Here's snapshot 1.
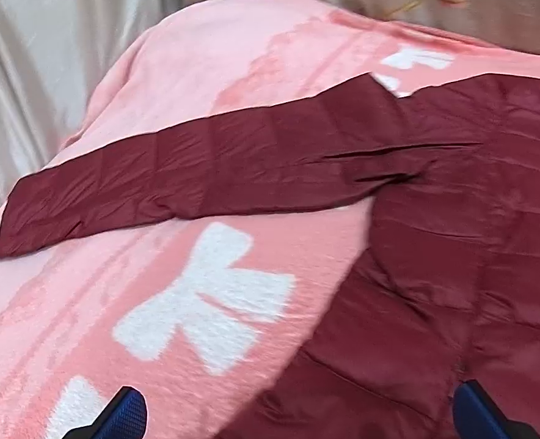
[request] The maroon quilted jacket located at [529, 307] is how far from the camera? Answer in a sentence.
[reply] The estimated depth of the maroon quilted jacket located at [529, 307] from the camera is 169 mm.
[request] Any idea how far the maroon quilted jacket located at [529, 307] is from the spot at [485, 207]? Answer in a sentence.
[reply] Measured in 3D, the distance from the maroon quilted jacket located at [529, 307] to the spot at [485, 207] is 91 mm.
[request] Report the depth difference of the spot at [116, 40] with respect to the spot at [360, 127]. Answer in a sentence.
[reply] The camera's distance to the spot at [116, 40] is greater than its distance to the spot at [360, 127] by 212 mm.
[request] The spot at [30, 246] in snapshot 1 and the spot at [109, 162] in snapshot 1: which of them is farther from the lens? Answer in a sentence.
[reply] Between the spot at [30, 246] in snapshot 1 and the spot at [109, 162] in snapshot 1, the greater distance from the camera belongs to the spot at [109, 162] in snapshot 1.
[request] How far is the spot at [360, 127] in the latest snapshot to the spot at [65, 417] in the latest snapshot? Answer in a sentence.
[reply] The vector from the spot at [360, 127] in the latest snapshot to the spot at [65, 417] in the latest snapshot has a length of 332 mm.
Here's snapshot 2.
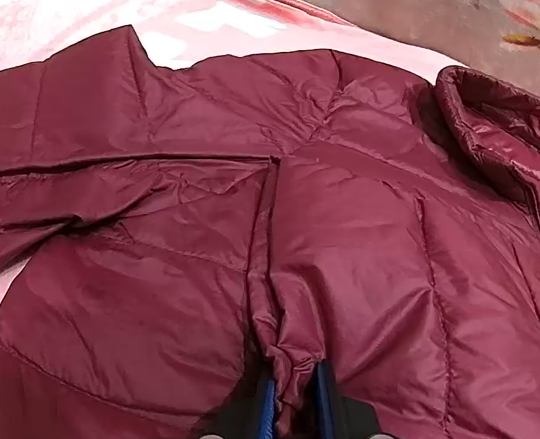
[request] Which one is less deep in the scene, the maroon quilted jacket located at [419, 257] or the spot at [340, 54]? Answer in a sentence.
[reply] Measured from the camera, the closer of the maroon quilted jacket located at [419, 257] and the spot at [340, 54] is the maroon quilted jacket located at [419, 257].
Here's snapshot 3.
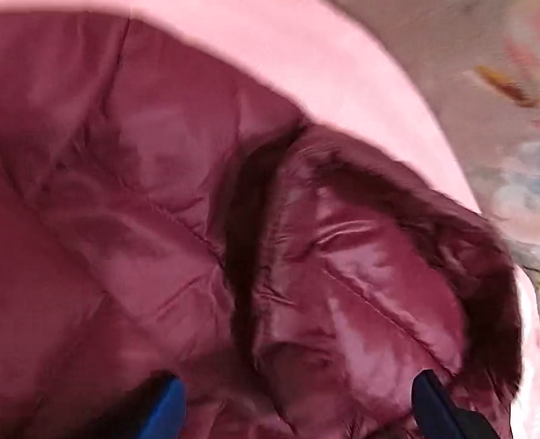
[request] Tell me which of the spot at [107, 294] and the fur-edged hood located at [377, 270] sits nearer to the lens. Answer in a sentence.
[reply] For the spot at [107, 294] versus the fur-edged hood located at [377, 270], closer to the camera is the spot at [107, 294].
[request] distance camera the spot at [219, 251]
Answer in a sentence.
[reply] The spot at [219, 251] is at a depth of 135 mm.
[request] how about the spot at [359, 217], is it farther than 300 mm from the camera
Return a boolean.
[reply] false
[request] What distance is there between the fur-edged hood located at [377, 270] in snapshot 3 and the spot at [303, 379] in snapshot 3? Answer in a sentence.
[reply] The fur-edged hood located at [377, 270] in snapshot 3 and the spot at [303, 379] in snapshot 3 are 77 mm apart.
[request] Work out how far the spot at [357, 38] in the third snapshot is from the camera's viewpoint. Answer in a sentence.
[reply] The camera is separated from the spot at [357, 38] in the third snapshot by 254 mm.
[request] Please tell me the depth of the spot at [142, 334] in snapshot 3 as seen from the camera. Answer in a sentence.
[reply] From the lens, the spot at [142, 334] in snapshot 3 is about 109 mm away.
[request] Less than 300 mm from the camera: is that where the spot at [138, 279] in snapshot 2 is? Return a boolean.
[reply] true
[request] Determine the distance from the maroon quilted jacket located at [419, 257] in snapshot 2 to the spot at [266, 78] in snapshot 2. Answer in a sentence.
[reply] Between the maroon quilted jacket located at [419, 257] in snapshot 2 and the spot at [266, 78] in snapshot 2, the distance is 162 mm.
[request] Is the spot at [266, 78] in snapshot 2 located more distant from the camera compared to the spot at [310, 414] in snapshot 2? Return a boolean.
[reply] true
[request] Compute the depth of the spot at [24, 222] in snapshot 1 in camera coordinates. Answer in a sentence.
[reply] The spot at [24, 222] in snapshot 1 is at a depth of 345 mm.
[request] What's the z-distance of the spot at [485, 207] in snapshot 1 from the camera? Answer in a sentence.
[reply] The range from the camera to the spot at [485, 207] in snapshot 1 is 239 mm.
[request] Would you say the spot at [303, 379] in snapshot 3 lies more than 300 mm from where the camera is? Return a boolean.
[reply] false
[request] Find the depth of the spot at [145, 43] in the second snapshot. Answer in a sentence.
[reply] The spot at [145, 43] in the second snapshot lies at roughly 278 mm from the camera.
